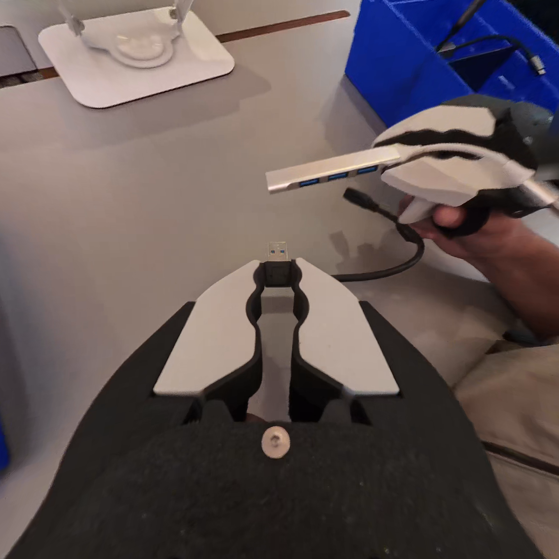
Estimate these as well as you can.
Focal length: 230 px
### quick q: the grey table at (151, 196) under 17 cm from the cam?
No

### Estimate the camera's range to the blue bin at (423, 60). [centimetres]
Roughly 28.1 cm

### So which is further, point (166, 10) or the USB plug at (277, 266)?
Point (166, 10)

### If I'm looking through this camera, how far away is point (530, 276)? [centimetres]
Roughly 23.8 cm

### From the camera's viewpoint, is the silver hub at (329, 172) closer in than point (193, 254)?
Yes

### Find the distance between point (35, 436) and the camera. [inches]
Roughly 7.4 in

